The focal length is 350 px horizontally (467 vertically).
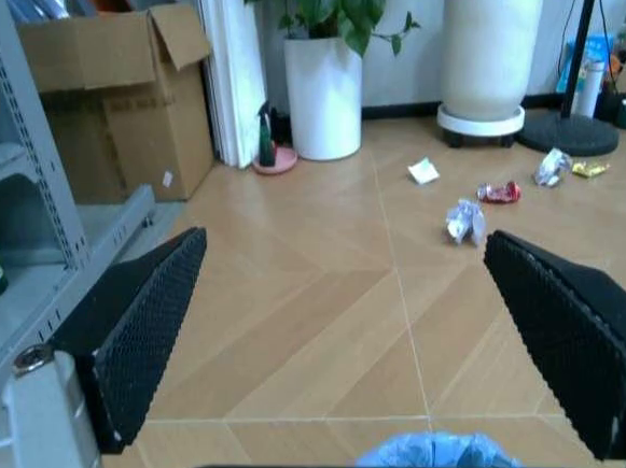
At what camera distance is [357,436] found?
640 mm

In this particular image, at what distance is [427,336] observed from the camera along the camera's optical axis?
0.81 metres

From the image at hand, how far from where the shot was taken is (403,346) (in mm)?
795

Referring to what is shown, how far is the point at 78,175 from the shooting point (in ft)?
4.75

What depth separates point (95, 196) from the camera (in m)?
1.47

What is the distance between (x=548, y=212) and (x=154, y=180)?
1475mm

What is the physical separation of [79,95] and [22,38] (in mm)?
200

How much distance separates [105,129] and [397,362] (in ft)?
4.17

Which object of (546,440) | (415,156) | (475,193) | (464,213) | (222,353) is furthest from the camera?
(415,156)

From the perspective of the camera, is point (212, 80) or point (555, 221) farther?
point (212, 80)

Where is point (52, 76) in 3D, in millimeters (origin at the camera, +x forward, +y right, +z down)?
(1253, -935, -423)

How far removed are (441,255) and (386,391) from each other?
0.46 metres

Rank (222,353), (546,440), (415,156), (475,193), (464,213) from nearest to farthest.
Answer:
(546,440) < (222,353) < (464,213) < (475,193) < (415,156)

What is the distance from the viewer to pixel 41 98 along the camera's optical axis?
1.33 meters

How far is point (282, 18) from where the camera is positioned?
1695mm

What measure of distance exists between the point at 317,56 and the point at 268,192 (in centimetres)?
49.0

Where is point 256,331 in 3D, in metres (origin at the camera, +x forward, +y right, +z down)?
(0.863, -0.138, 0.182)

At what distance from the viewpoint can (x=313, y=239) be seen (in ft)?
3.84

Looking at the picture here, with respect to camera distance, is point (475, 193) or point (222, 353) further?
point (475, 193)

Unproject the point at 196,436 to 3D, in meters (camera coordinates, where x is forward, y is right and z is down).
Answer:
(0.662, -0.221, 0.289)

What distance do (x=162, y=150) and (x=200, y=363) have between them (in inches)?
32.02

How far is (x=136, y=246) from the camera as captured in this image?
121.4 centimetres

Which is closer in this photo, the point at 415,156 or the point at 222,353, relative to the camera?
the point at 222,353
